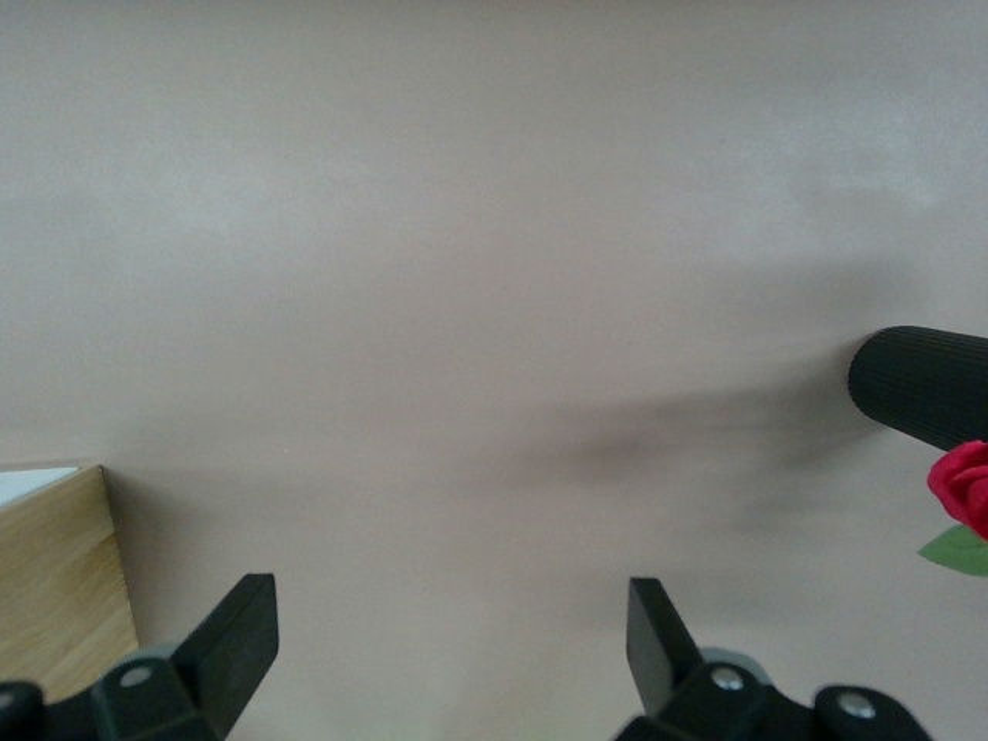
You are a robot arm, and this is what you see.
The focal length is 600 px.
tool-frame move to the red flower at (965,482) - 19.3 cm right, 1.0 cm up and 6.5 cm forward
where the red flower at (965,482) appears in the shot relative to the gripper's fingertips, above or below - above
